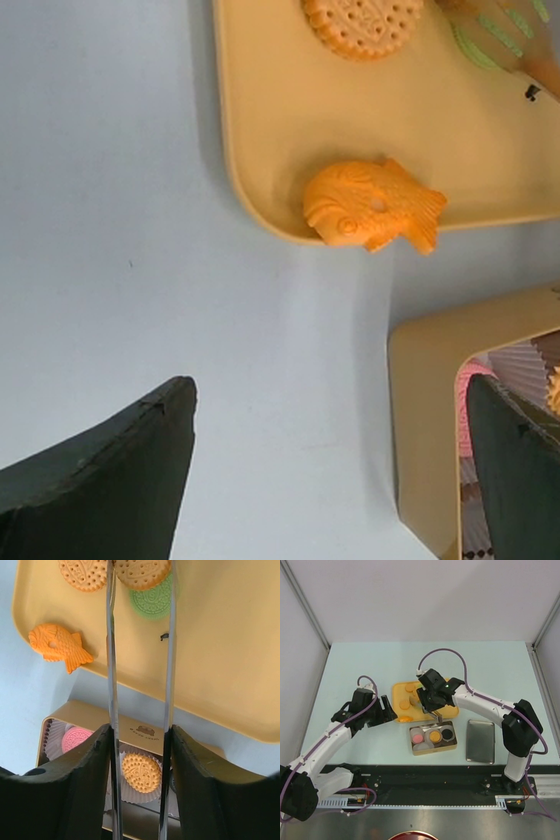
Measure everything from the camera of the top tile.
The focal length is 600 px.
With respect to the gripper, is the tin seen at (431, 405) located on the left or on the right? Right.
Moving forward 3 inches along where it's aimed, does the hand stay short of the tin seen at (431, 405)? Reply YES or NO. NO.
